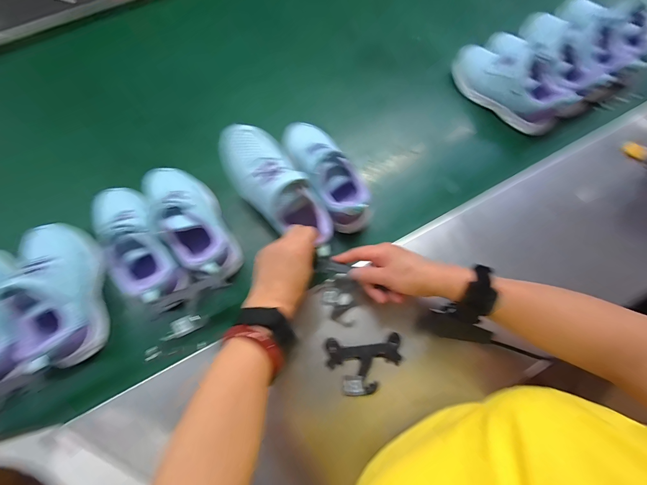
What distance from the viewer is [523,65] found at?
48.3cm

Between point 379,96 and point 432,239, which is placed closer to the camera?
point 432,239

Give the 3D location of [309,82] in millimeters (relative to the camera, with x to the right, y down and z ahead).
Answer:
(-37, -435, 760)

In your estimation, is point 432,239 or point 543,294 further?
point 432,239

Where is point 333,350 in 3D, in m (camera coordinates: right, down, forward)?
(0.014, 0.149, 0.386)

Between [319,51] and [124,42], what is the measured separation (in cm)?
55.2

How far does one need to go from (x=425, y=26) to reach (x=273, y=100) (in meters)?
0.433

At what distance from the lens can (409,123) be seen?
2.164ft

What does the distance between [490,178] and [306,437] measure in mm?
599

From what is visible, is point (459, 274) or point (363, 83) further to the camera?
point (363, 83)

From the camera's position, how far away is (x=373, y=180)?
0.512 meters

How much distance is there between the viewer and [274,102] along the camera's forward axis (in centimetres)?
82.6

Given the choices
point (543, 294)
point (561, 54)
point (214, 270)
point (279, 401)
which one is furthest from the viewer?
point (561, 54)

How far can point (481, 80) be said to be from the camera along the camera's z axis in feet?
1.755

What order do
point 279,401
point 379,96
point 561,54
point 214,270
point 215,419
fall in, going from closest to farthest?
point 215,419 → point 214,270 → point 279,401 → point 561,54 → point 379,96

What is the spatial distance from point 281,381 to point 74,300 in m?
0.320

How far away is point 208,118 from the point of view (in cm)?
87.8

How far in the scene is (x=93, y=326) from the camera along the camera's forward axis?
403mm

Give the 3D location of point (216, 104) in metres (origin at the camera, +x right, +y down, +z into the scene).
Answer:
(-0.331, -0.425, 0.862)

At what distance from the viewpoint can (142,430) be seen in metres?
0.375

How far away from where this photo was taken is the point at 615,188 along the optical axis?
1.662 ft

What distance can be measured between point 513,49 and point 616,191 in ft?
1.058

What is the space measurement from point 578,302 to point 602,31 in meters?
0.583
